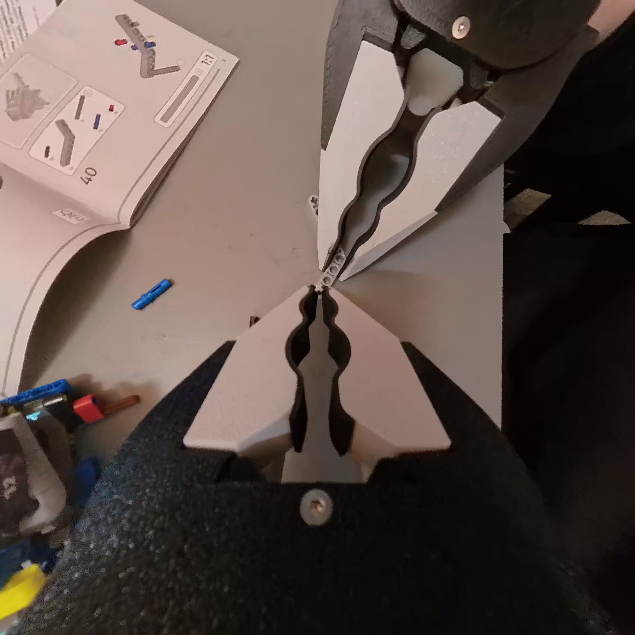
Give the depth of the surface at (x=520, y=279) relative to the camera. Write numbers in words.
Two hundred seven millimetres
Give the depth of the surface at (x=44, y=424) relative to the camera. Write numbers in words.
One hundred thirty-four millimetres
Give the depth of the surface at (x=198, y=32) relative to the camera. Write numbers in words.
One hundred eighty-five millimetres
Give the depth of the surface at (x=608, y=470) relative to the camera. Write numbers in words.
One hundred thirty-one millimetres
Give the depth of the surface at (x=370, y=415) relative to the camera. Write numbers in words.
Seventy-one millimetres
